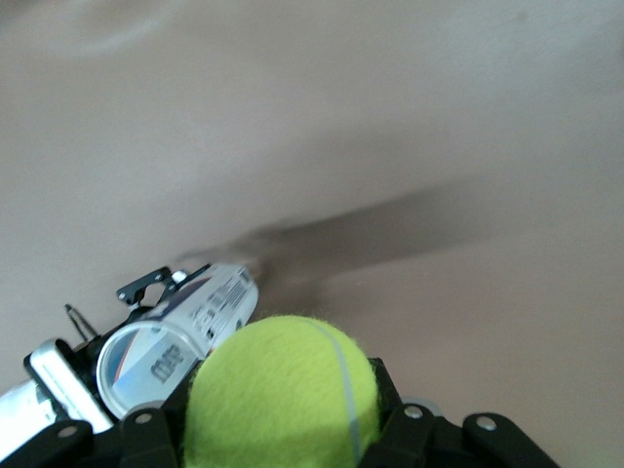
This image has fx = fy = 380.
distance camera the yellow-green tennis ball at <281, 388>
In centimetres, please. Around 10.9 centimetres
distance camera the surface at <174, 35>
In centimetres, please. Around 45.4 centimetres
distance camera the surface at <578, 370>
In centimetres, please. Around 47.3 centimetres
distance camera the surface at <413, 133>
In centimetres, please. Around 42.6 centimetres
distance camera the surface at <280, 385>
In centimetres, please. Around 11.0 centimetres
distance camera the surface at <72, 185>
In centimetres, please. Around 57.3 centimetres
